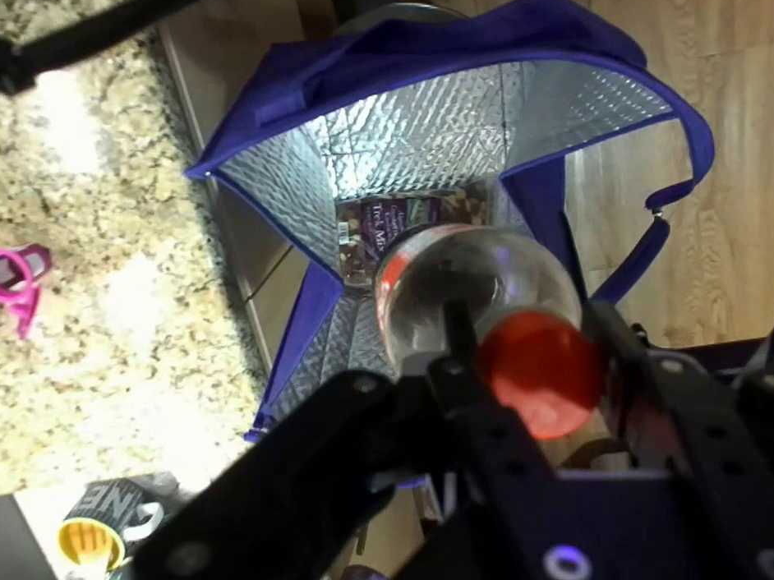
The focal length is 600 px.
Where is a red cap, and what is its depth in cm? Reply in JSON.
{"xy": [540, 363], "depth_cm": 14.7}
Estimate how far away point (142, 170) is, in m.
0.550
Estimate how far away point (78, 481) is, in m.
0.679
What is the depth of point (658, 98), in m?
0.363
